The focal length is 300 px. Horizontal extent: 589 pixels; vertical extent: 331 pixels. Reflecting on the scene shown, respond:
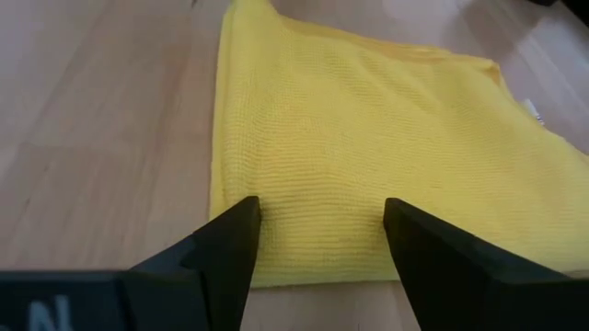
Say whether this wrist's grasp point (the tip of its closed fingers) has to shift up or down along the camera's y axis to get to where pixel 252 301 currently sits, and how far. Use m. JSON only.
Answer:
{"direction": "down", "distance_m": 0.026}

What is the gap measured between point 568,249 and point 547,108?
15.0cm

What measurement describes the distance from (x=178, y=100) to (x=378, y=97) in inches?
3.93

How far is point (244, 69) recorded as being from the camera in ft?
0.455

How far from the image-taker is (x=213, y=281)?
0.230 ft

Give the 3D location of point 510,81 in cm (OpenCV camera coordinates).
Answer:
(17.6, -7.0, 24.1)

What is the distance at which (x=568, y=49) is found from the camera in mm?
323

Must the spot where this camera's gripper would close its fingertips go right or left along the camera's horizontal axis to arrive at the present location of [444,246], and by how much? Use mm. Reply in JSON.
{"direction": "right", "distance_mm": 24}

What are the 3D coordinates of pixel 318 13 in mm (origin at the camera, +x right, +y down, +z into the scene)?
(17, -106, 206)

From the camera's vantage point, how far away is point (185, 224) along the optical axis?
0.348 ft

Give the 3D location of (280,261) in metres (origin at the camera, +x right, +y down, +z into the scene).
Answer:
(-0.005, 0.032, 0.102)

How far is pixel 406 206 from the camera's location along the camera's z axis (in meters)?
0.096

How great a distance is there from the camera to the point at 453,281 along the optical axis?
2.60 inches

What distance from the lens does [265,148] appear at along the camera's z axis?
0.122 m

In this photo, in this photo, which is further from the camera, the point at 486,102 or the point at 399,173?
the point at 486,102

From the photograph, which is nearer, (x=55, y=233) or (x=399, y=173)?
(x=55, y=233)

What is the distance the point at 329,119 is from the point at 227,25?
7.3 centimetres

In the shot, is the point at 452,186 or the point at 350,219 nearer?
the point at 350,219

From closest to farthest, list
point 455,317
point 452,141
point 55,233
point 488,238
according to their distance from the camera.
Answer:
point 455,317 → point 55,233 → point 488,238 → point 452,141

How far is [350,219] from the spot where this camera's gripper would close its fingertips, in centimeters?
1.1

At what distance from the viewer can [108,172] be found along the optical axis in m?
0.108

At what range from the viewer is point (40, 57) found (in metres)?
0.127

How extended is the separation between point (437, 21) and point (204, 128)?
0.232m

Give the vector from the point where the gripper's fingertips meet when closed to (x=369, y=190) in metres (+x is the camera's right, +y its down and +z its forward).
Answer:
(0.020, -0.009, 0.013)

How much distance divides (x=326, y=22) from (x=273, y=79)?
86mm

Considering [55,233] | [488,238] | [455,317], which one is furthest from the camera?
[488,238]
